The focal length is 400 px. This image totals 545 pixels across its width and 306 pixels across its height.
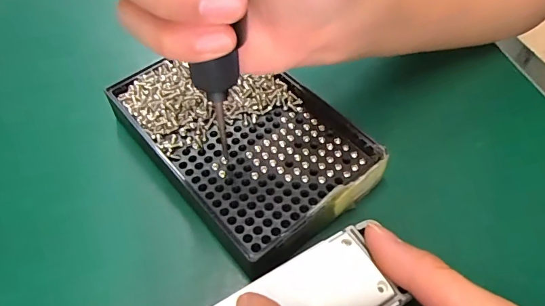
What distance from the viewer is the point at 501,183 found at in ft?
0.72

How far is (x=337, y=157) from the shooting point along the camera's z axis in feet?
0.70

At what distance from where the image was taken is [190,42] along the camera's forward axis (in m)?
0.14

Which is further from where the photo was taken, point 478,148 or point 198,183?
point 478,148

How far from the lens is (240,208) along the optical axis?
0.639ft

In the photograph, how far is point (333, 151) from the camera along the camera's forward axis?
21.4cm

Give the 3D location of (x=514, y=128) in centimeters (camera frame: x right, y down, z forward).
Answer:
(14.6, -1.5, 24.1)

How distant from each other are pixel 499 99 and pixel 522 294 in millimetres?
125

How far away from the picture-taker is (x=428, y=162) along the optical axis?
0.22 m

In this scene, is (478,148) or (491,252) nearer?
(491,252)

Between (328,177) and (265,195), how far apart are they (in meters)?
0.03

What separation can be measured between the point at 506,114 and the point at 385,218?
0.11 metres

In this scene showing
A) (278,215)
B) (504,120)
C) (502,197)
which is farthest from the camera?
(504,120)

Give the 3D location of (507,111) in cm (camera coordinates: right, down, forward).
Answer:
(14.7, -2.6, 24.9)

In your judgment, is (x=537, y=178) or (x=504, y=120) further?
(x=504, y=120)

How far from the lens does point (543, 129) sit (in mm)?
239

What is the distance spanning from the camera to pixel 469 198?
21.3 centimetres

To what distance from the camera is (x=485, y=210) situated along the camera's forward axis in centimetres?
21.0

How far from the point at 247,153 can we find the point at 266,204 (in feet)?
0.10

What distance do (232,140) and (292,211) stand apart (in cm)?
5.4

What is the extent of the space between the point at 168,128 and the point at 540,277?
0.20 m

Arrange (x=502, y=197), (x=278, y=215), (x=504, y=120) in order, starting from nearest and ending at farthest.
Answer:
(x=278, y=215), (x=502, y=197), (x=504, y=120)

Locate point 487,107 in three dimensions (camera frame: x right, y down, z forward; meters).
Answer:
(0.136, -0.028, 0.252)
